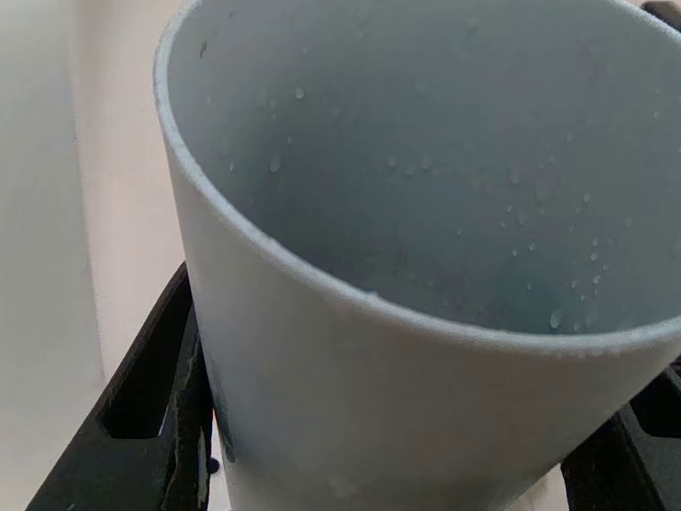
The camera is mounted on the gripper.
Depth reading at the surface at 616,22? 9.1 centimetres
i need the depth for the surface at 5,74 10.6 centimetres
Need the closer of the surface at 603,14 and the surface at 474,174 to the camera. The surface at 603,14
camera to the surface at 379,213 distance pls 12.4 centimetres
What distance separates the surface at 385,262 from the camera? 13.2 centimetres
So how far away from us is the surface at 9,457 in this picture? 15.0 centimetres
